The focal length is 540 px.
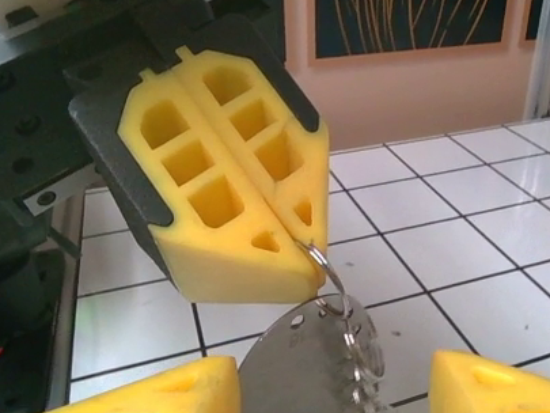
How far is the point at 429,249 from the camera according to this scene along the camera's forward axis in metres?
0.531

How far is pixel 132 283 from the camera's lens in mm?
512

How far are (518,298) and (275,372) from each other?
1.283ft

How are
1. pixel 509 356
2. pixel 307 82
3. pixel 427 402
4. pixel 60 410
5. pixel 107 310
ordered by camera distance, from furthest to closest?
pixel 307 82
pixel 107 310
pixel 509 356
pixel 427 402
pixel 60 410

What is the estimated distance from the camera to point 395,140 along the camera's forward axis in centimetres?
83.5

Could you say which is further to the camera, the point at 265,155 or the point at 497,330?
the point at 497,330

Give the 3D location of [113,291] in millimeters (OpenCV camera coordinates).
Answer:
(-146, 77, 504)

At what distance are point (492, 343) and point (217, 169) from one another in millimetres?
365

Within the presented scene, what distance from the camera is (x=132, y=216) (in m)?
0.133

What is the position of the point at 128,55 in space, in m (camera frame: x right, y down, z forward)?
(-0.037, -0.038, 0.137)

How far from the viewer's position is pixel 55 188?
0.171 m

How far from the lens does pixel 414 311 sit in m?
0.455

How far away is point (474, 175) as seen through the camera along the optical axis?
2.149 ft

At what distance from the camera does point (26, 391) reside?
399mm

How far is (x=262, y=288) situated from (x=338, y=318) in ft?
0.064

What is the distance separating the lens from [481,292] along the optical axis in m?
0.469

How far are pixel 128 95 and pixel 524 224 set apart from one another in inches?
20.66

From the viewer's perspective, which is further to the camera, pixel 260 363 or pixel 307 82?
pixel 307 82

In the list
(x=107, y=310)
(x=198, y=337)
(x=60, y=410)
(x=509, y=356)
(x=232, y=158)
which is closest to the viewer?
(x=60, y=410)

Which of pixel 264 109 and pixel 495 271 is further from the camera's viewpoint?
pixel 495 271

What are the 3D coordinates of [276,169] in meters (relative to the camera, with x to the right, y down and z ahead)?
(0.001, -0.010, 0.136)

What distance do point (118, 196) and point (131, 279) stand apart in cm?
40.0

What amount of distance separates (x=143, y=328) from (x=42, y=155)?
326mm
